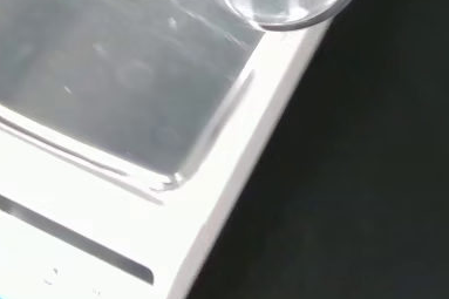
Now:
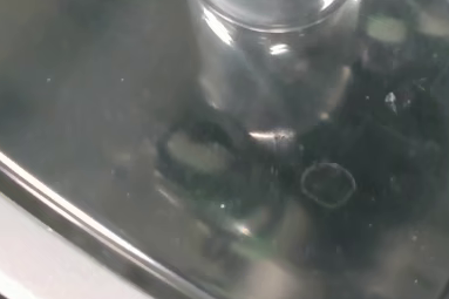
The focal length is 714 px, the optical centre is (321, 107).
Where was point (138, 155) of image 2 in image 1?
[13, 63]
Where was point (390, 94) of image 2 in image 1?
[172, 19]
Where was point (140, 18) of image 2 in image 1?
out of view
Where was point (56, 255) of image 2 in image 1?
out of view
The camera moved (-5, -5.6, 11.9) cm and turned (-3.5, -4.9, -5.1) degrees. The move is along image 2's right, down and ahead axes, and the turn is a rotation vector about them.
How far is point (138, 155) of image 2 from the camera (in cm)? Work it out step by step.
Same point in image 1: (13, 63)
Lens distortion: small
Without the rotation = (13, 63) rotated by (3.5, 4.9, 5.1) degrees = (88, -3)
Shift in y = -3 - 155 = -158 px
Pixels from centre = -3 - 107 = -110 px
Depth = (focal length * move down - pixels from centre * move ahead) / shift = (714 * (-5.6) - (-110) * 11.9) / (-158) = (-3998.4 - (-1309)) / (-158) = -2689.4 / (-158) = 17.0 cm
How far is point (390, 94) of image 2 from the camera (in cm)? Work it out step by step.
Same point in image 1: (172, 19)
Lens distortion: small
Without the rotation = (172, 19) rotated by (3.5, 4.9, 5.1) degrees = (244, -34)
Shift in x = 244 - 390 = -146 px
Pixels from centre = 244 - 321 = -77 px
Depth = (focal length * move right - pixels from centre * move ahead) / shift = (714 * (-5) - (-77) * 11.9) / (-146) = (-3570 - (-916.3)) / (-146) = -2653.7 / (-146) = 18.2 cm
